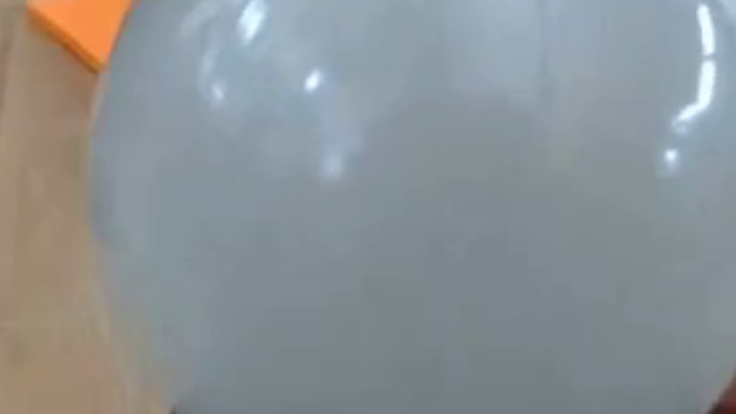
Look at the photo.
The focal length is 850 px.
### The surface at [648, 376] — depth (centimeters)?
6.1 cm

### The surface at [580, 132] — depth (centimeters)?
5.7 cm

### The surface at [438, 53] — depth (centimeters)?
5.7 cm

### The surface at [79, 11] — depth (centimeters)?
36.9 cm

### The surface at [480, 399] — depth (centimeters)?
5.9 cm

### The surface at [189, 58] — depth (centimeters)?
6.2 cm

